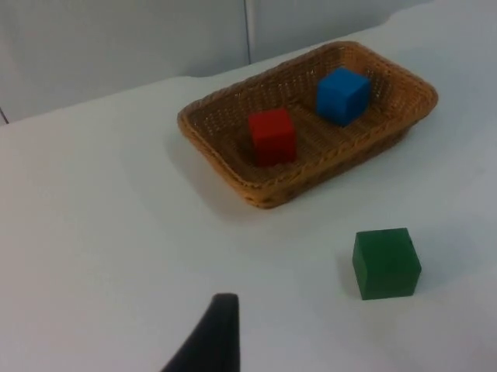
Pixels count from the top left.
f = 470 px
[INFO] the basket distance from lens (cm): 50
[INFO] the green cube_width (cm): 6
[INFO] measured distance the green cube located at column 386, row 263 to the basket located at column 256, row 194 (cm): 15
